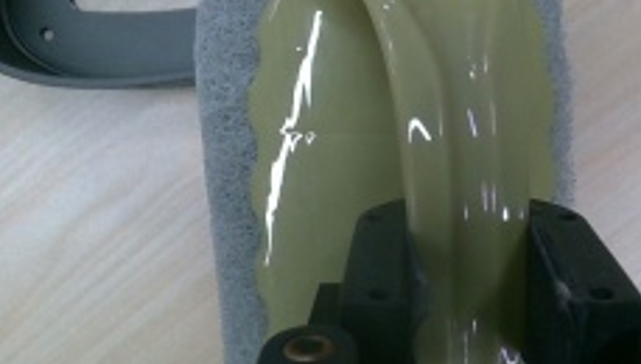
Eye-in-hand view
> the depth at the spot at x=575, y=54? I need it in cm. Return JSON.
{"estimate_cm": 23.2}
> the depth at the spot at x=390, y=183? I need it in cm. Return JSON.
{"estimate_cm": 10.9}
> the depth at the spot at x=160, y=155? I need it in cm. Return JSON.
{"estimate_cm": 23.8}
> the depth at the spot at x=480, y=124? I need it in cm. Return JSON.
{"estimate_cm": 9.5}
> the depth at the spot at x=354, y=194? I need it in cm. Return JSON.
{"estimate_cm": 11.2}
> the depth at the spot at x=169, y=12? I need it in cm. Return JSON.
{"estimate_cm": 22.9}
